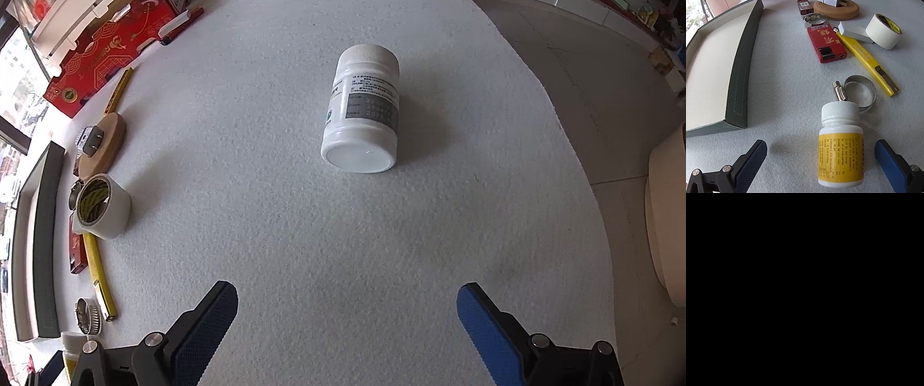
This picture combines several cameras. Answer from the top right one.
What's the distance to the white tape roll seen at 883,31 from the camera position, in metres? Roughly 0.120 m.
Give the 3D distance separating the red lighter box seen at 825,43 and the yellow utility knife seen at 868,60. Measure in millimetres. Roughly 55 mm.
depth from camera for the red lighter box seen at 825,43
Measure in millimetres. Roughly 147 mm.
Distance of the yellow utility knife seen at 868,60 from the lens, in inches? Roughly 5.2 in.
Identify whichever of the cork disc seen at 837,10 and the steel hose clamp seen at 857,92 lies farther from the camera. The cork disc.
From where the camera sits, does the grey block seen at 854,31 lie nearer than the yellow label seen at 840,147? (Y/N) N.
